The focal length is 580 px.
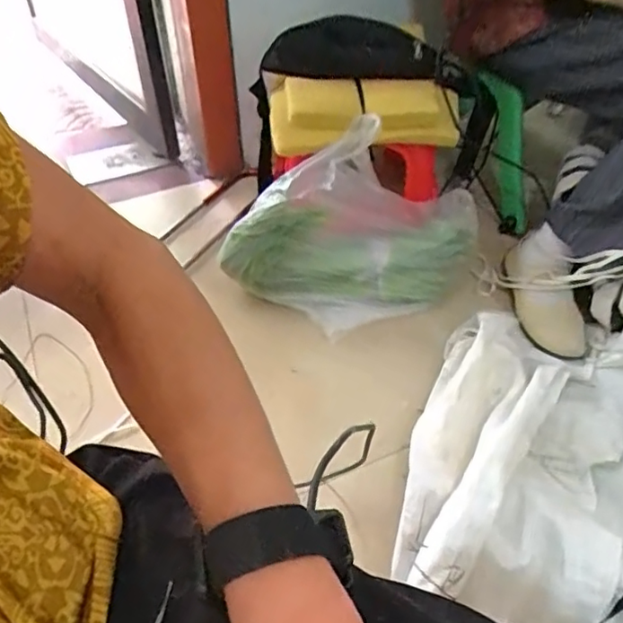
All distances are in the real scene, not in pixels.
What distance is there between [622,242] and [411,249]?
310 mm

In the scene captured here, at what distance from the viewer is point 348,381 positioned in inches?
36.29

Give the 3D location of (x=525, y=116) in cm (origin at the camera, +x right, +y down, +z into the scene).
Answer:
(44.2, -40.3, 119.0)

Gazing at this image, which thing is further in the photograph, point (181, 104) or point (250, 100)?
point (181, 104)

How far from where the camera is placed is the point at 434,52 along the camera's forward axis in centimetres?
94.1

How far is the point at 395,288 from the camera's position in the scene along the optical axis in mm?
951

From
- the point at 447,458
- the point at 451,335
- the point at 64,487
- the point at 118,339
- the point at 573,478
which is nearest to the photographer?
the point at 118,339

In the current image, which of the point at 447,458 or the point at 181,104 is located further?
the point at 181,104

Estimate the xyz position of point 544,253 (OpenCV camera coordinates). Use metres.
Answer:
(0.376, -0.094, 0.931)

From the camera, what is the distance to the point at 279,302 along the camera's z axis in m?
0.96

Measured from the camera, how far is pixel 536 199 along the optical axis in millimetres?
1079

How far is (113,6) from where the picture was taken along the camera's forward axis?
116.0cm

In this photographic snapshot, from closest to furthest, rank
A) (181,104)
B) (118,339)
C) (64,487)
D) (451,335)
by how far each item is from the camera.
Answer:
(118,339), (64,487), (451,335), (181,104)

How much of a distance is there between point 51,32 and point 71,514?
5.603 ft

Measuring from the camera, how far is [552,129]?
117.5cm

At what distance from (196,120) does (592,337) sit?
2.849ft

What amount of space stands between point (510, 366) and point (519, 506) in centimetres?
20.7

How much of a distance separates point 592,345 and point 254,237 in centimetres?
53.8

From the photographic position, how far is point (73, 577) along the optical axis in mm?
299

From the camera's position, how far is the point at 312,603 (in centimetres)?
22.5

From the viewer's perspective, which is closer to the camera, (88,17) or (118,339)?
(118,339)

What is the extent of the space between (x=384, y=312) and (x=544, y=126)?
0.56 m

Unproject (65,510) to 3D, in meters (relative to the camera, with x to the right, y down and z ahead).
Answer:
(-0.134, 0.108, 0.314)
